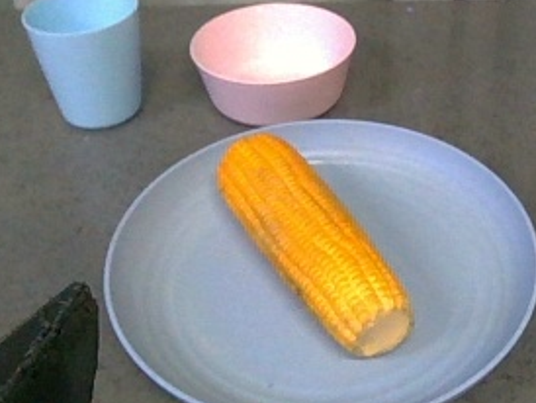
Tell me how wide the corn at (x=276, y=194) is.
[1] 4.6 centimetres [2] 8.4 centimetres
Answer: 1
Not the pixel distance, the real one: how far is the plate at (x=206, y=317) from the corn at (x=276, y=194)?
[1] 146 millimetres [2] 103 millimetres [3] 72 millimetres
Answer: 3
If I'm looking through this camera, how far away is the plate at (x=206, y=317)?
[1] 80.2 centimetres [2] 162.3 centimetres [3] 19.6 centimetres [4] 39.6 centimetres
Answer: 4
